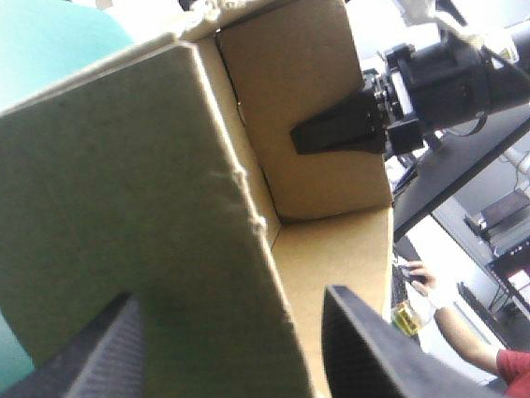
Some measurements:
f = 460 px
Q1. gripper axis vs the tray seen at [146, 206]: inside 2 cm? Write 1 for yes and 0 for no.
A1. 0

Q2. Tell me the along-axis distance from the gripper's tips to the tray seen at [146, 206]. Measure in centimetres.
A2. approximately 0.7 cm

